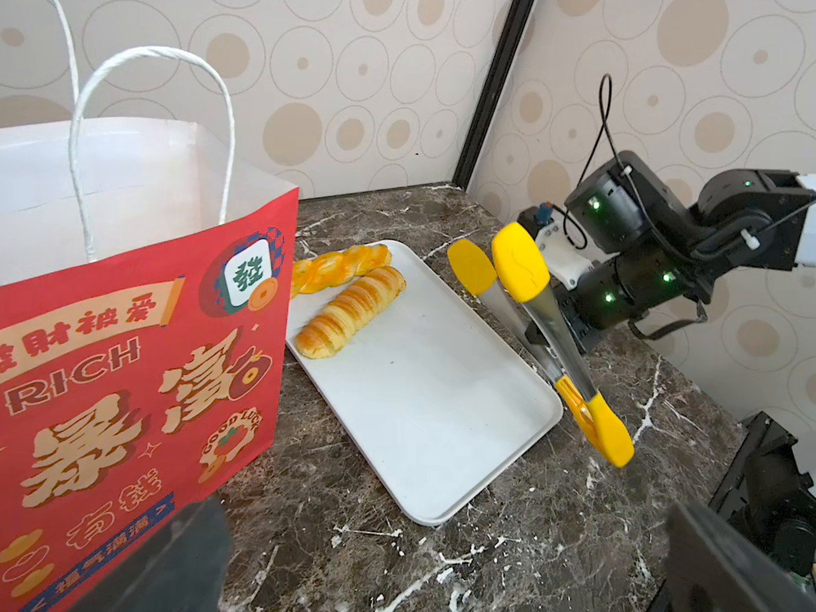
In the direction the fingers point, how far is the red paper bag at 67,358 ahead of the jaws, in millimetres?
I'd say 118 millimeters.
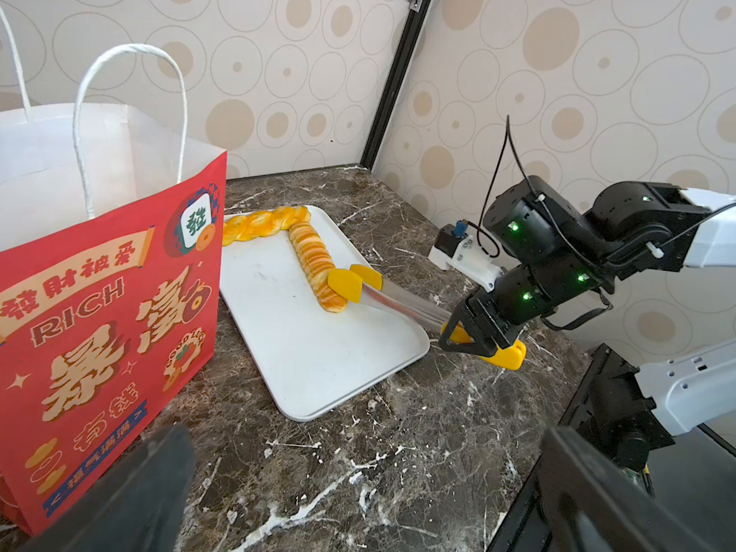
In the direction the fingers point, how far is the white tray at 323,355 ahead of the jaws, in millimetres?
I'd say 329 millimeters.
